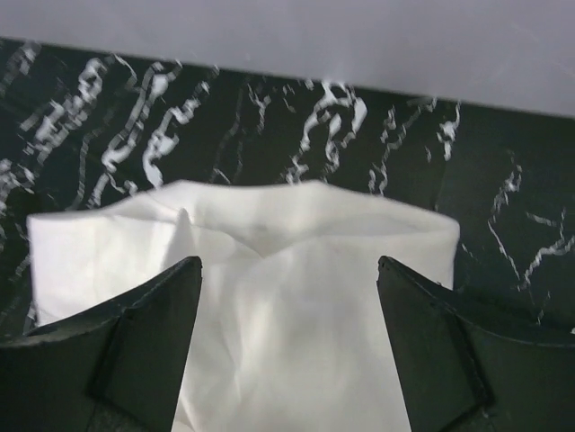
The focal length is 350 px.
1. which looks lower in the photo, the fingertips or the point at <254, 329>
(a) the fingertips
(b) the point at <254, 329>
b
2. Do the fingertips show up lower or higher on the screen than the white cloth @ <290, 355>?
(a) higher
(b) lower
a
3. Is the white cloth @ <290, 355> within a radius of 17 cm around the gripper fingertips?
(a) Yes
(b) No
a
